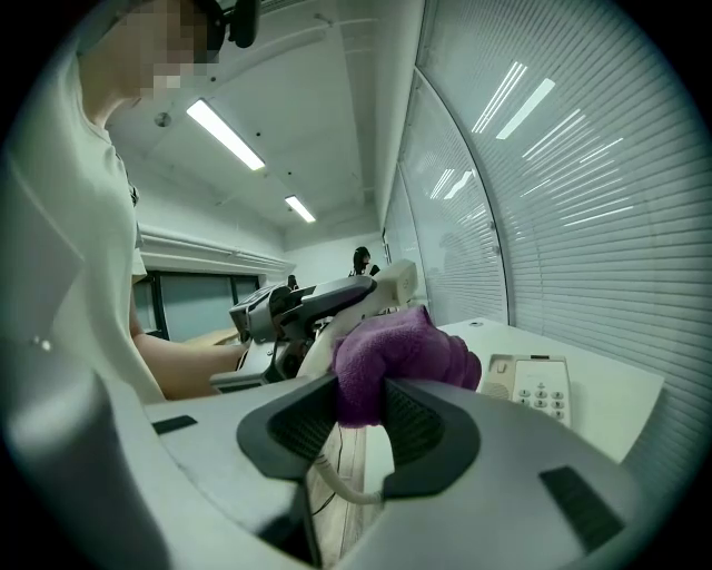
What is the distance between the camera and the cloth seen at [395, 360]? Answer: 0.10 m
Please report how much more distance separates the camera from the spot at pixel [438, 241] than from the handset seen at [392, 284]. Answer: 1.01 m
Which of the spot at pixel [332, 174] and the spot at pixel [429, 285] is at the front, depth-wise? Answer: the spot at pixel [429, 285]
